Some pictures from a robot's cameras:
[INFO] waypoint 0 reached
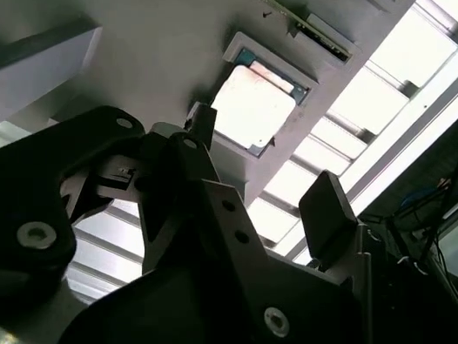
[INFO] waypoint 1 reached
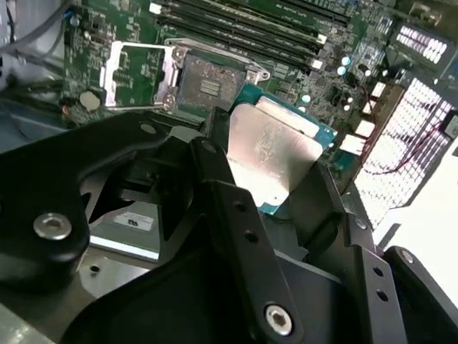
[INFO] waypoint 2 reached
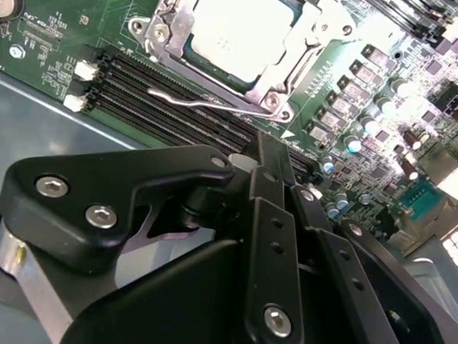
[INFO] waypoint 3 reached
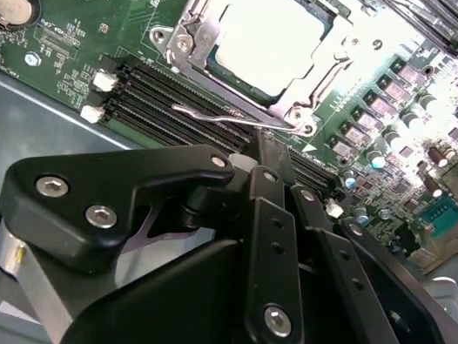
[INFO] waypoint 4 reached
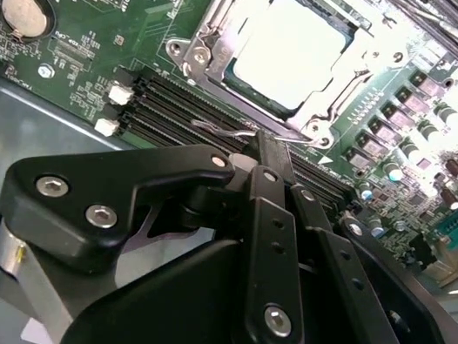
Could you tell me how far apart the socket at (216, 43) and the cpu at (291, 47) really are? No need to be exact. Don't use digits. thirty-five millimetres
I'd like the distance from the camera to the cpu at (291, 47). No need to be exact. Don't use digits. one hundred sixty-one millimetres
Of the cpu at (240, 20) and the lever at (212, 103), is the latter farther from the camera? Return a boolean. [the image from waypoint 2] true
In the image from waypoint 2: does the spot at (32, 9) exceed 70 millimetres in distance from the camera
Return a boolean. true
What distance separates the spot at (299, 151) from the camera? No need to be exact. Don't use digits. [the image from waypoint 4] two hundred millimetres
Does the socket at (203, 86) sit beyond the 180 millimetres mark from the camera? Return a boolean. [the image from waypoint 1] true
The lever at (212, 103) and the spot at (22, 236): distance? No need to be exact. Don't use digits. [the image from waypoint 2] one hundred forty-three millimetres
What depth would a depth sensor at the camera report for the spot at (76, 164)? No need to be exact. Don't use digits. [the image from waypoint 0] eighty-seven millimetres
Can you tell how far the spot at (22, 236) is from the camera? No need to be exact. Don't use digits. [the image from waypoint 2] seventy-four millimetres
